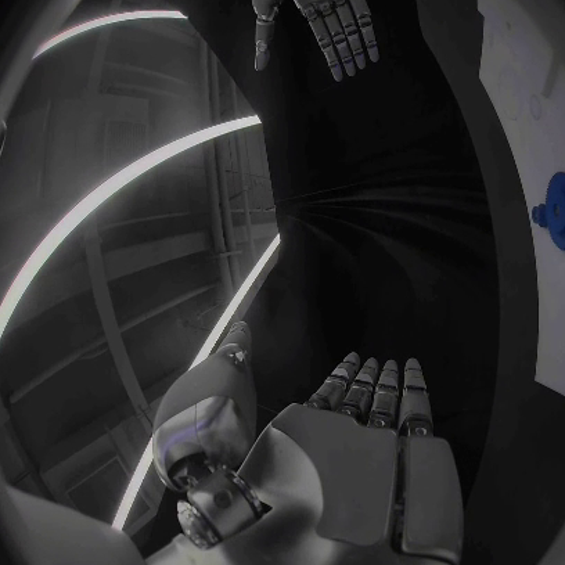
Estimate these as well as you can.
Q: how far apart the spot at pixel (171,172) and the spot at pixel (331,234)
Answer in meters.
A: ~1.91m
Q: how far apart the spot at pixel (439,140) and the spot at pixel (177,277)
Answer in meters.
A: ~2.48m
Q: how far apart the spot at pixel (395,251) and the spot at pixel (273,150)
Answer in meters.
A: ~1.06m
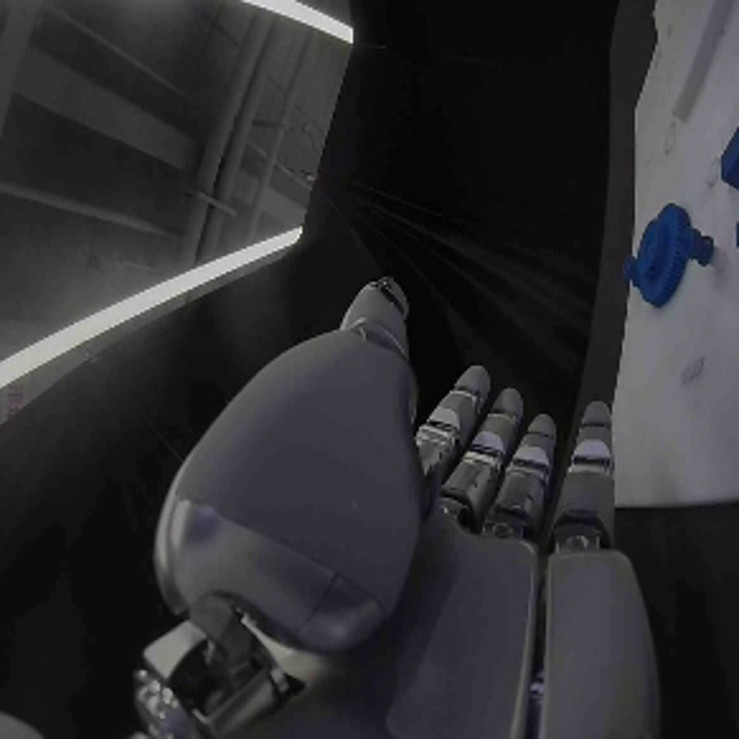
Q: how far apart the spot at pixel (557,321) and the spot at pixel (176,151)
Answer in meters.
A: ~2.27m
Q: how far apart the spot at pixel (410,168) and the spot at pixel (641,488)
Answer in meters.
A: ~1.31m
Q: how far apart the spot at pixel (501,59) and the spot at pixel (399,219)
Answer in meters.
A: ~0.65m
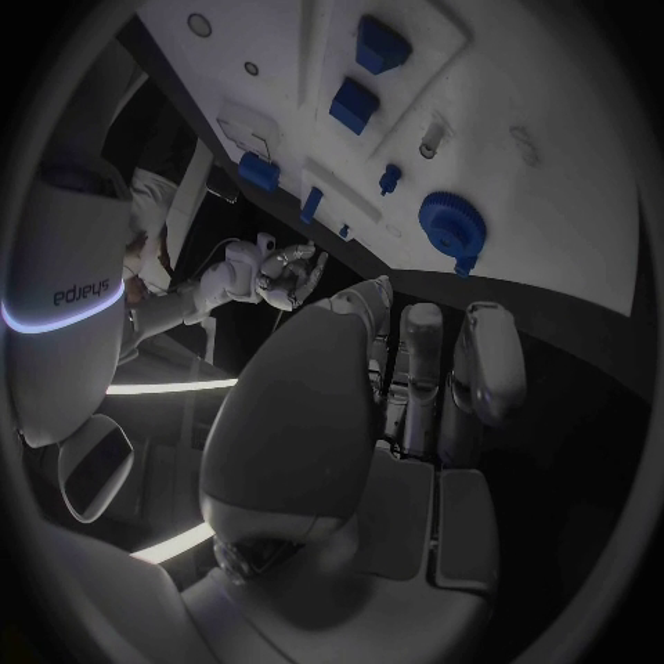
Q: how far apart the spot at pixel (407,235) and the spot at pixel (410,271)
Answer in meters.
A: ~0.11m
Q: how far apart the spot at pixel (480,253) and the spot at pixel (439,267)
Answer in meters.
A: ~0.08m
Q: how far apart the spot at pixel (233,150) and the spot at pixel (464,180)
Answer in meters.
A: ~0.32m
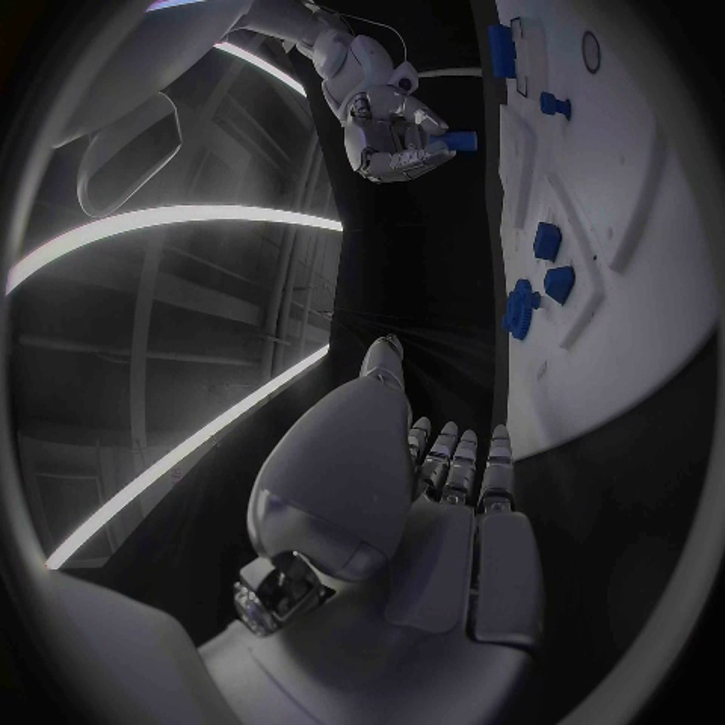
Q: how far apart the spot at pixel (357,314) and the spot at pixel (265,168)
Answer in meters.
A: ~2.05m
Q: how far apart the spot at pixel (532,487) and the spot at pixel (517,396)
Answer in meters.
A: ~0.09m
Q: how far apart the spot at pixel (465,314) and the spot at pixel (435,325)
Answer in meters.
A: ~0.19m
